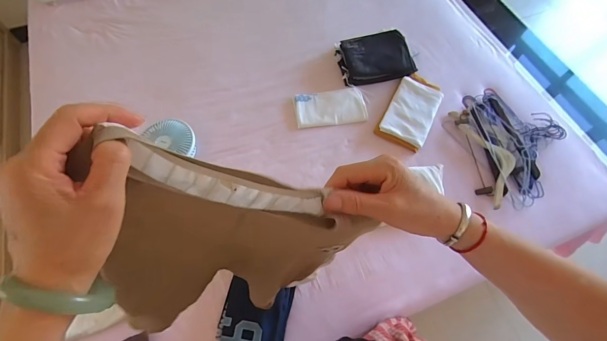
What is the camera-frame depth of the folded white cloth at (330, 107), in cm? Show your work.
Opposite edges: (295, 112), (365, 103)
Real size parallel to the image plane ≈ 24.9 cm
Apparent size = √((365 - 295)² + (112 - 103)²) = 71 px
Focal length ≈ 310 px
Depth = focal length · real size / apparent size = 310 · 24.9 / 71 = 108.7 cm
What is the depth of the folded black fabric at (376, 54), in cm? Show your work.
Opposite edges: (338, 65), (409, 51)
Real size parallel to the image plane ≈ 27.0 cm
Apparent size = √((409 - 338)² + (65 - 51)²) = 72 px
Depth = focal length · real size / apparent size = 310 · 27.0 / 72 = 116.2 cm
